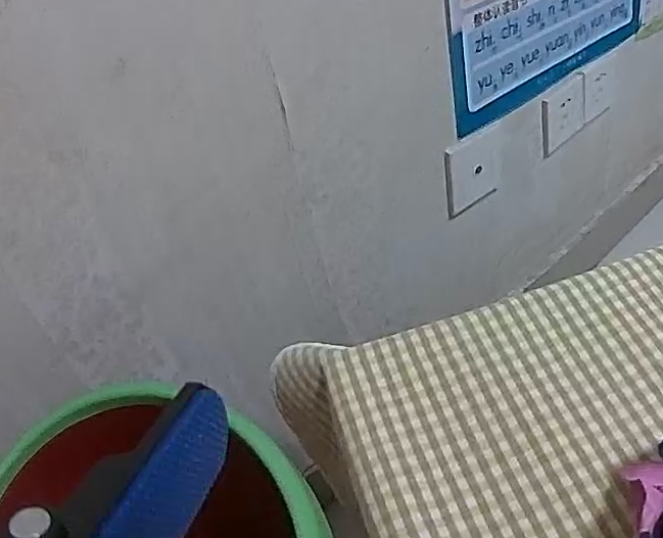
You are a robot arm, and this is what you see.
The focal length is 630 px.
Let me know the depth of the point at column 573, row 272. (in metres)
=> About 0.951 metres from the camera.
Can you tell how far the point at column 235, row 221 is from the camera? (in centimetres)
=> I'd say 53.1 centimetres.
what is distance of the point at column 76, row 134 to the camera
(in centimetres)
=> It's roughly 41.2 centimetres from the lens.
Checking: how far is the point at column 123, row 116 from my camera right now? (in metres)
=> That's 0.427 metres.
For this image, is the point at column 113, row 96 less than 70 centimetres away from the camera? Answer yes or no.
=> Yes.
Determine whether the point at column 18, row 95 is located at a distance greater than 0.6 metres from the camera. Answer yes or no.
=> No.
